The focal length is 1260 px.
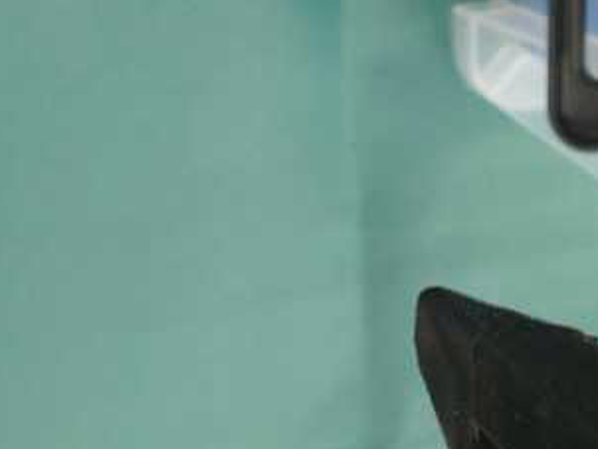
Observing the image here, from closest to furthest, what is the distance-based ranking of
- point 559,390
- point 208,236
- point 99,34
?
point 559,390, point 99,34, point 208,236

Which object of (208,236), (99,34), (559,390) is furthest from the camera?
(208,236)

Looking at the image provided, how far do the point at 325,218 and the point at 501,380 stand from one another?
0.310 meters

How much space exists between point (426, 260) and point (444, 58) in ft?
0.242

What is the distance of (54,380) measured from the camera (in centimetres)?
43.4

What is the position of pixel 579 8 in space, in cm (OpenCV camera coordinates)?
(7.0, -5.4, 32.4)

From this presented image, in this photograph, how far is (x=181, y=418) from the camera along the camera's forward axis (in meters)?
0.453

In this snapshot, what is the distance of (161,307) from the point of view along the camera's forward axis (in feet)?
1.429

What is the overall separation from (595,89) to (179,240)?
0.519 ft

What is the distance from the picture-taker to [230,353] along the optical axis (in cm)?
44.9

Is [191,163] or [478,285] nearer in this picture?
[191,163]

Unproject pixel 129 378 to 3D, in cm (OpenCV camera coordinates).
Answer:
(-6.0, 5.5, 44.2)

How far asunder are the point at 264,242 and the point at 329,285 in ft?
0.101

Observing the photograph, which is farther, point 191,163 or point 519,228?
point 519,228

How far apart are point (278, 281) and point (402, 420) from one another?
80 mm

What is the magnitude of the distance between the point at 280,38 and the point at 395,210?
77 millimetres

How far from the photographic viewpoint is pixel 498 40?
0.397m

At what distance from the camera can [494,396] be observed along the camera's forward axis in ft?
0.444

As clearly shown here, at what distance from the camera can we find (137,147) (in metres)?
0.413

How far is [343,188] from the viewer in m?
0.439

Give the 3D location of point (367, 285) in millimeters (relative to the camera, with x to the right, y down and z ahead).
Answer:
(24, 22, 456)

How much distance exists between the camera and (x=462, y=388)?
5.75 inches

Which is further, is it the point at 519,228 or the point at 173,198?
the point at 519,228
